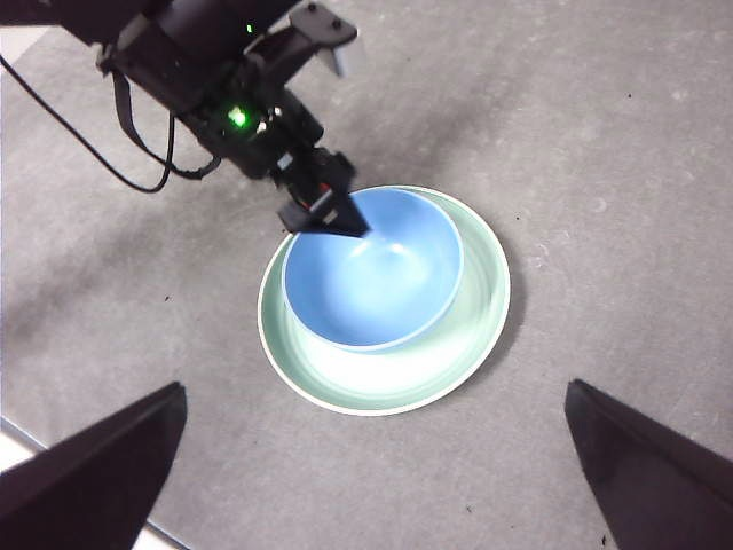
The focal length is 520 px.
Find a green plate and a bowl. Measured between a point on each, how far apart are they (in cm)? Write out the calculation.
Green plate: at (393, 380), depth ≈ 38.9 cm
Bowl: at (372, 291), depth ≈ 42.7 cm
Difference in the image plane ≈ 6.8 cm
Depth difference = 42.7 - 38.9 = 3.8 cm
Distance = √(difference in the image plane² + depth difference²) = √(6.8² + 3.8²) = 7.8 cm
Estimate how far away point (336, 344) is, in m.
0.36
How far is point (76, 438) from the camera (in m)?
0.09
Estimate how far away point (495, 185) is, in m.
0.46
